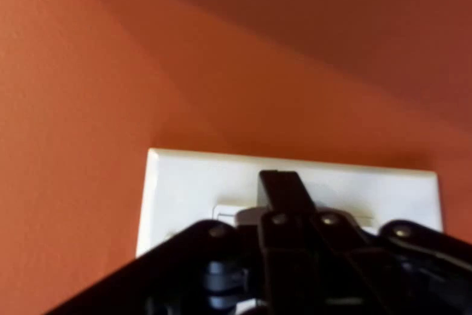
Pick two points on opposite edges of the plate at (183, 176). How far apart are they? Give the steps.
Real span ~ 12.4 cm
Opposite edges: (142, 202), (436, 178)
Span in the image = sqrt((436 - 142)**2 + (202 - 178)**2) = 295 px
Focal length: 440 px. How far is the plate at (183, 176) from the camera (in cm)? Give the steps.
Distance = focal length * real span / span in the image = 440 * 12.4 / 295 = 18.5 cm
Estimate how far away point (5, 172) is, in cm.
18.4
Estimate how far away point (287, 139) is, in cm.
19.3
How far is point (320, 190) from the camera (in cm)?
18.2
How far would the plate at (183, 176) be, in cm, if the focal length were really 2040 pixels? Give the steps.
Distance = focal length * real span / span in the image = 2040 * 12.4 / 295 = 85.7 cm
